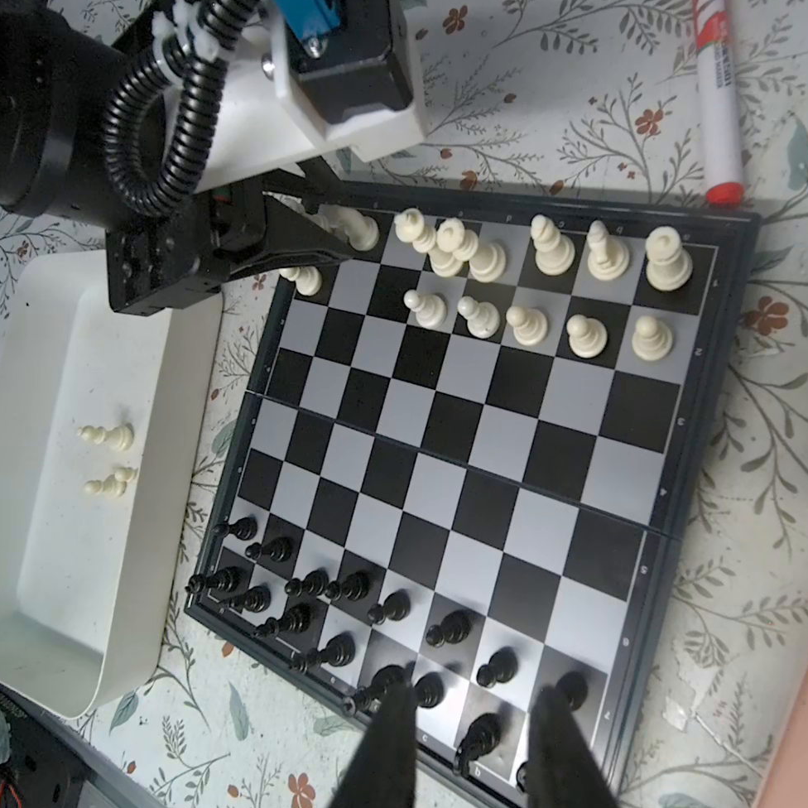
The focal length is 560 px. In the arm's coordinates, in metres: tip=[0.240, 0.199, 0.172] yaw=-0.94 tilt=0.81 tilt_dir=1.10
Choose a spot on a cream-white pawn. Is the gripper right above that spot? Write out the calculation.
Cream-white pawn: at (670, 266)
Going straight down, the gripper lands at: (626, 618)
Gap right in the image ~ 0.030 m
Gap up in the image ~ 0.127 m
Image right, in the arm's axes = (cos(yaw), sin(yaw)) = (cos(-0.94), sin(-0.94)) = (0.590, -0.808)
Image up, in the arm's axes = (-sin(yaw), cos(yaw)) = (0.808, 0.590)
Move = gap right * image right + gap up * image up = 0.030 * (0.590, -0.808) + 0.127 * (0.808, 0.590) = (0.120, 0.051) m
Goal = tip + move = (0.240, 0.199) + (0.120, 0.051) = (0.360, 0.250) m
Length of the move = sqrt(0.120**2 + 0.051**2) = 0.130 m
Lined up (within 0.02 m)? 0.130 >= 0.02, so no
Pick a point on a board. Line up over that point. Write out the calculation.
Board: at (460, 466)
Going straight down, the gripper lands at: (626, 618)
Gap right in the image ~ -0.071 m
Gap up in the image ~ 0.061 m
Image right, in the arm's axes = (cos(yaw), sin(yaw)) = (cos(-0.94), sin(-0.94)) = (0.590, -0.808)
Image up, in the arm's axes = (-sin(yaw), cos(yaw)) = (0.808, 0.590)
Move = gap right * image right + gap up * image up = -0.071 * (0.590, -0.808) + 0.061 * (0.808, 0.590) = (0.007, 0.093) m
Goal = tip + move = (0.240, 0.199) + (0.007, 0.093) = (0.247, 0.292) m
Length of the move = sqrt(0.007**2 + 0.093**2) = 0.093 m
Lined up before the move (within 0.02 m)? 0.093 >= 0.02, so no
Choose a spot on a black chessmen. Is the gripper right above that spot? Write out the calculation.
Black chessmen: at (449, 632)
Going straight down, the gripper lands at: (626, 618)
Gap right in the image ~ -0.073 m
Gap up in the image ~ -0.007 m
Image right, in the arm's axes = (cos(yaw), sin(yaw)) = (cos(-0.94), sin(-0.94)) = (0.590, -0.808)
Image up, in the arm's axes = (-sin(yaw), cos(yaw)) = (0.808, 0.590)
Move = gap right * image right + gap up * image up = -0.073 * (0.590, -0.808) + (-0.007) * (0.808, 0.590) = (-0.049, 0.055) m
Goal = tip + move = (0.240, 0.199) + (-0.049, 0.055) = (0.191, 0.254) m
Length of the move = sqrt((-0.049)**2 + 0.055**2) = 0.074 m
Lined up (within 0.02 m)? 0.074 >= 0.02, so no
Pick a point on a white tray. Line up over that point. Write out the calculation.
White tray: at (57, 597)
Going straight down, the gripper lands at: (626, 618)
Gap right in the image ~ -0.410 m
Gap up in the image ~ -0.005 m, ignoring height (the point only appears above the landing spot because of the viewpoint)
Image right, in the arm's axes = (cos(yaw), sin(yaw)) = (cos(-0.94), sin(-0.94)) = (0.590, -0.808)
Image up, in the arm's axes = (-sin(yaw), cos(yaw)) = (0.808, 0.590)
Move = gap right * image right + gap up * image up = -0.410 * (0.590, -0.808) + (-0.005) * (0.808, 0.590) = (-0.246, 0.328) m
Goal = tip + move = (0.240, 0.199) + (-0.246, 0.328) = (-0.006, 0.527) m
Length of the move = sqrt((-0.246)**2 + 0.328**2) = 0.410 m
Lined up before the move (within 0.02 m)? 0.410 >= 0.02, so no
